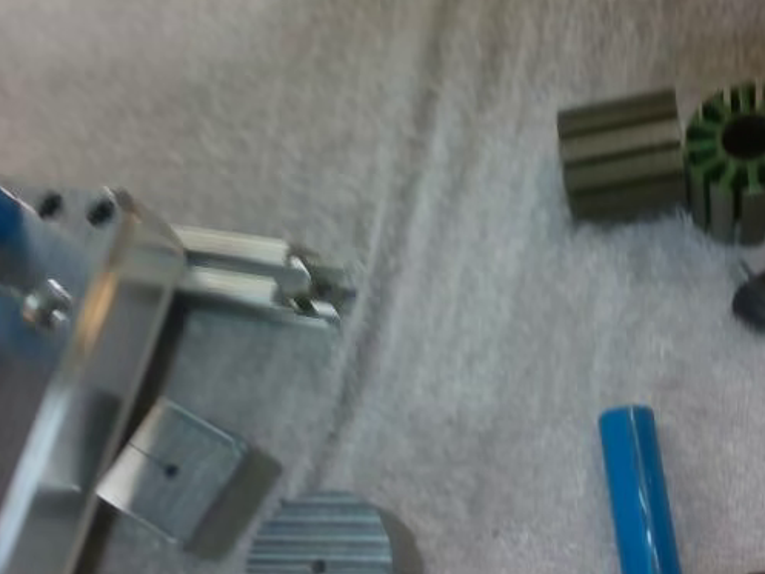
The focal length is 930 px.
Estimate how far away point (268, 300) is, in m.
0.34
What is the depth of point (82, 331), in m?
0.31
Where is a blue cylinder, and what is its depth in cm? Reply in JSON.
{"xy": [642, 510], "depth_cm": 28.9}
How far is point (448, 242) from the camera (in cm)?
35.4
